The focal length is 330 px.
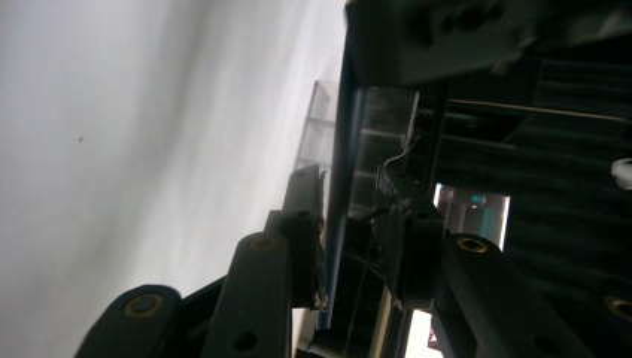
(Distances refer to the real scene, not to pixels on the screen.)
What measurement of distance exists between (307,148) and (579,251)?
2.571 m

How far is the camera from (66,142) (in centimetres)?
11.2

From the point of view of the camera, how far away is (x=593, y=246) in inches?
83.34

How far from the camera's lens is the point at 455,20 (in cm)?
7.5

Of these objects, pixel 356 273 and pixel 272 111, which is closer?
pixel 272 111

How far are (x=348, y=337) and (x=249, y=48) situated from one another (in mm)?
1984

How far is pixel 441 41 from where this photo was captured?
0.251 ft

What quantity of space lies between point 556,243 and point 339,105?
2654mm

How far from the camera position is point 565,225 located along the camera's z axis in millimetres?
2158

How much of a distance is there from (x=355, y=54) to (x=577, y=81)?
9.458 feet

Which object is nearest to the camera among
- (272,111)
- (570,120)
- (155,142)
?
(155,142)

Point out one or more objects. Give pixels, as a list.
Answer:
- paintbrush [337, 224]

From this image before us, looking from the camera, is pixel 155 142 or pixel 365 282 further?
pixel 365 282

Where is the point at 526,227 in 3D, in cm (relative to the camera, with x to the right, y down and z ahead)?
(144.0, 33.3, 219.1)

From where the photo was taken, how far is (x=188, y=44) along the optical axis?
15.5cm

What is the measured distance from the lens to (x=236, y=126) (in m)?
0.210

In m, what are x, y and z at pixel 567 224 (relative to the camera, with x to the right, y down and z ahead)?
(1.690, 0.308, 2.158)

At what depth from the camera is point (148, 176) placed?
0.150m
